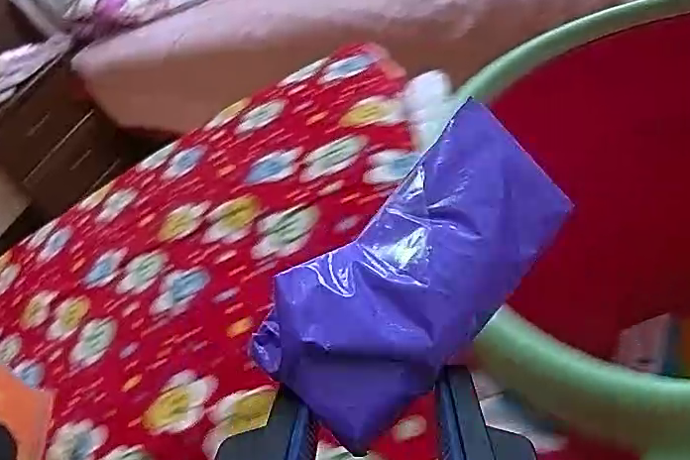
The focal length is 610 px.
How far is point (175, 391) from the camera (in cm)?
27.6
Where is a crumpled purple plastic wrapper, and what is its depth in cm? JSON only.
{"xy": [415, 283], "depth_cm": 11.3}
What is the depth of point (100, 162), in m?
1.956
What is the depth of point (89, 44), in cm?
187.4
